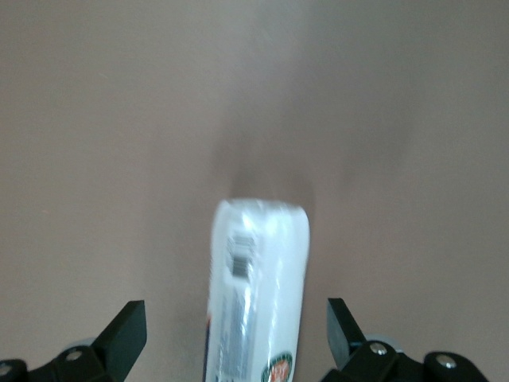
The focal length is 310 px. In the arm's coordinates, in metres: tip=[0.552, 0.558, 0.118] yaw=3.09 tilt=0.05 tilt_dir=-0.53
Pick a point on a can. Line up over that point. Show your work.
Can: at (258, 294)
Going straight down, the gripper lands at: (242, 276)
Offset right in the image ≈ 0.011 m
Offset up in the image ≈ -0.012 m
Image right, in the arm's axes = (cos(yaw), sin(yaw)) = (cos(3.09), sin(3.09)) = (-0.999, 0.052)
Image up, in the arm's axes = (-sin(yaw), cos(yaw)) = (-0.052, -0.999)
Move = offset right · image right + offset up · image up = 0.011 · (-0.999, 0.052) + (-0.012) · (-0.052, -0.999) = (-0.010, 0.013) m
Goal = tip + move = (0.552, 0.558) + (-0.010, 0.013) = (0.542, 0.571) m
Distance to move = √((-0.010)² + 0.013²) = 0.016 m
Lined up before moving (within 0.02 m)? 0.016 < 0.02, so yes
